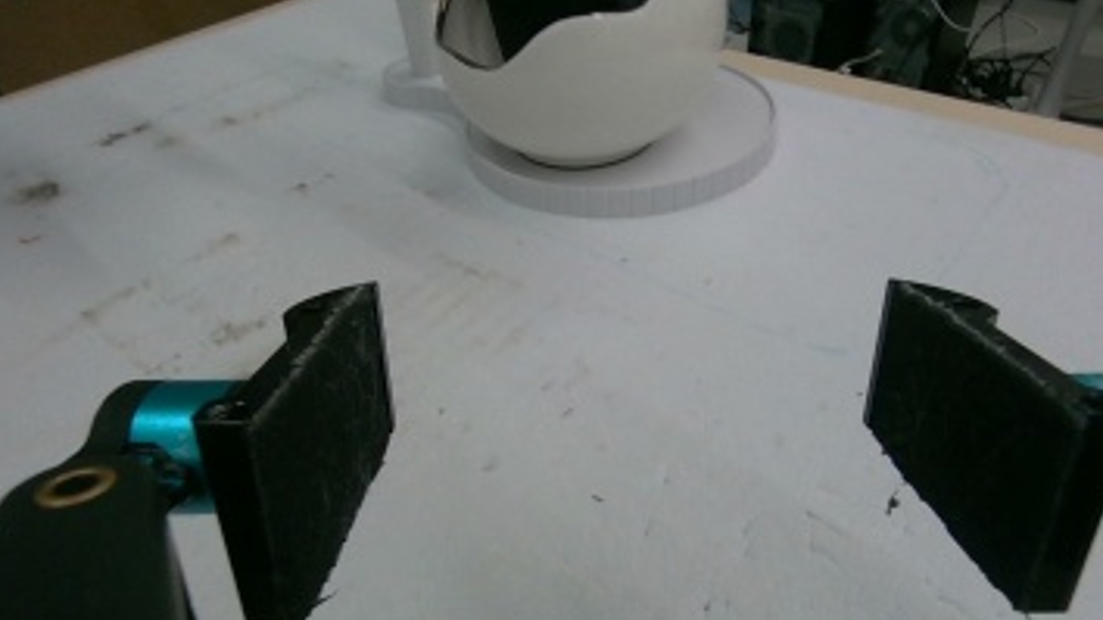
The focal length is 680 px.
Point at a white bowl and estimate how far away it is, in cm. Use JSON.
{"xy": [602, 85], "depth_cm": 27.2}
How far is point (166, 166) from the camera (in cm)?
39.3
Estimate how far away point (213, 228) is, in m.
0.337
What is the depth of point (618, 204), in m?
0.312
